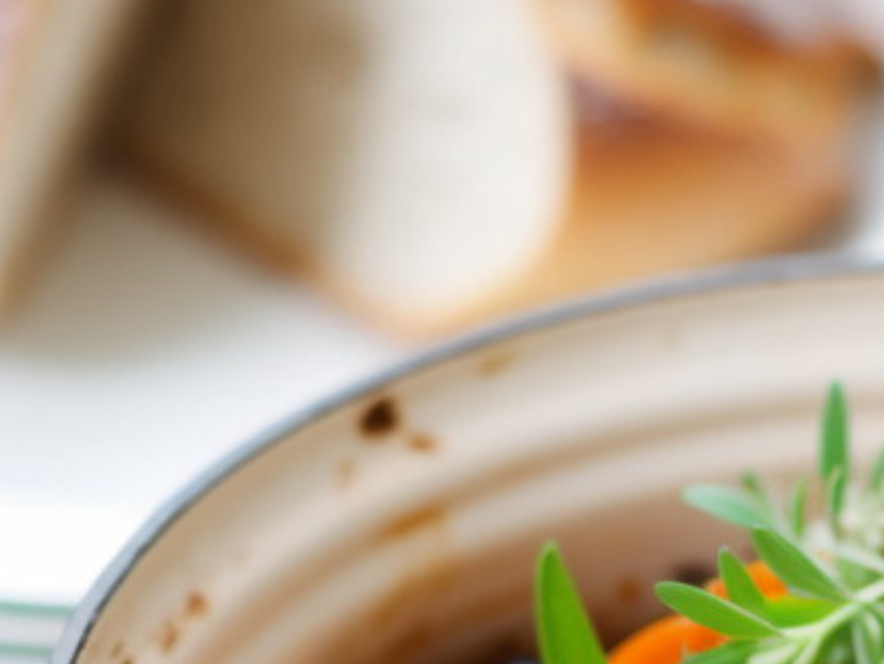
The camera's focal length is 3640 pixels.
Query: What depth would a depth sensor at the camera report for the crusty bread loaf at (x=507, y=35)? In cm, please. Return JSON.
Result: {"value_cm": 71.7}
